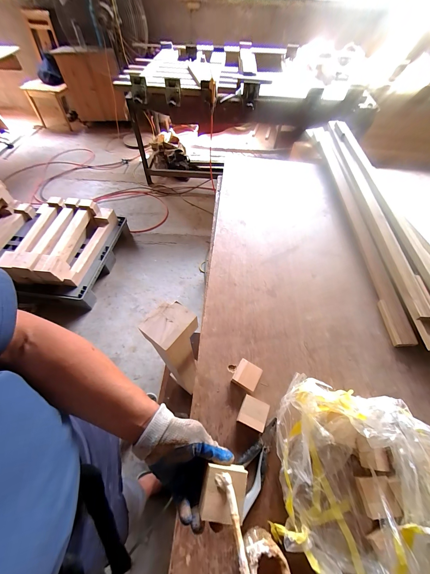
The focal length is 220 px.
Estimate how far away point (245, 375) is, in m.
0.552
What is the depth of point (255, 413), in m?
0.510
